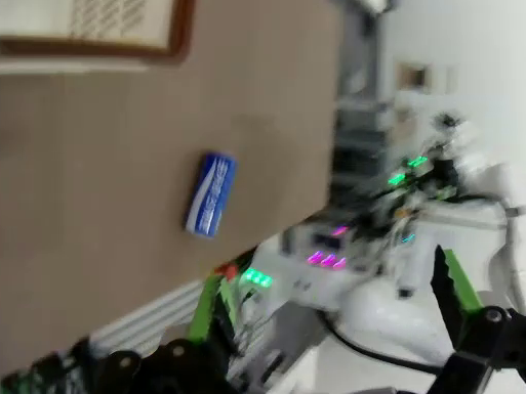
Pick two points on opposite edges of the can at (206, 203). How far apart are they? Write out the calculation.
Real size ≈ 12.9 cm
Endpoints: (198, 234), (221, 153)
Size in the image = √((221 − 198)² + (234 − 153)²) = 84 px
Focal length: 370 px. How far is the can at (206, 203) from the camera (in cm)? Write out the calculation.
Distance = focal length × real size / size in the image = 370 × 12.9 / 84 = 56.8 cm
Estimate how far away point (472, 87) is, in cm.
356.6
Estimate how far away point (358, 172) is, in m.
2.837
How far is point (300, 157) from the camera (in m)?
0.898
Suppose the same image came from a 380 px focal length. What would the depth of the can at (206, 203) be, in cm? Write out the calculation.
Distance = focal length × real size / size in the image = 380 × 12.9 / 84 = 58.4 cm
